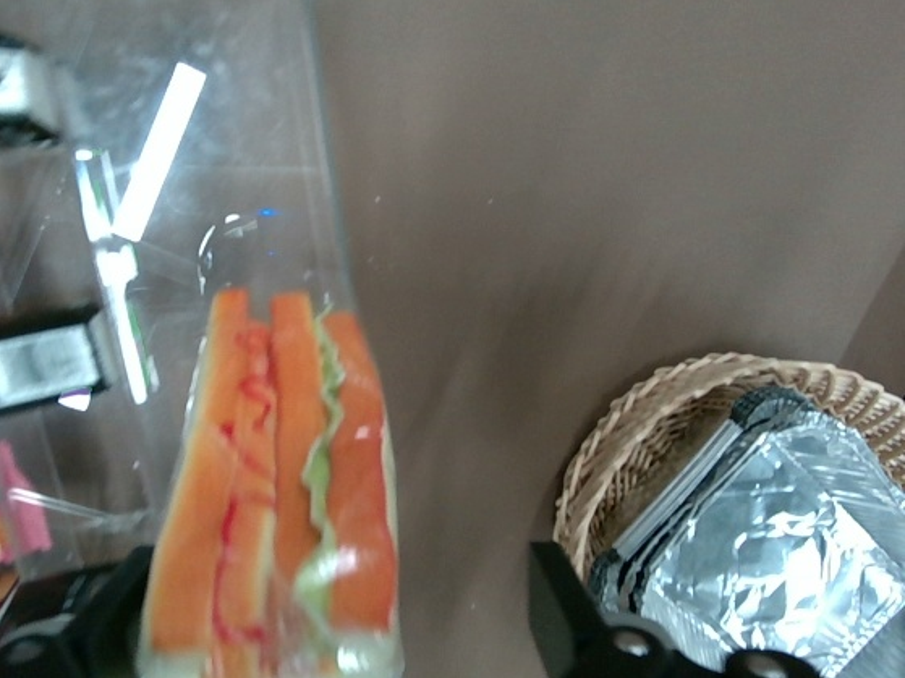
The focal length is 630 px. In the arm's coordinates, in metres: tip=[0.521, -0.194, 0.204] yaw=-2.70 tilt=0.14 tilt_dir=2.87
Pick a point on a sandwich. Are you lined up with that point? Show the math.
Sandwich: at (282, 499)
Where the gripper would land: (354, 549)
Offset right in the image ≈ -0.016 m
Offset up in the image ≈ 0.022 m
Image right, in the arm's axes = (cos(yaw), sin(yaw)) = (cos(-2.70), sin(-2.70)) = (-0.904, -0.427)
Image up, in the arm's axes = (-sin(yaw), cos(yaw)) = (0.427, -0.904)
Move = offset right × image right + offset up × image up = -0.016 × (-0.904, -0.427) + 0.022 × (0.427, -0.904) = (0.024, -0.013) m
Goal = tip + move = (0.521, -0.194) + (0.024, -0.013) = (0.545, -0.207) m
Distance to move = √(0.024² + (-0.013)²) = 0.027 m
Lined up (within 0.02 m)? 0.027 ≥ 0.02, so no
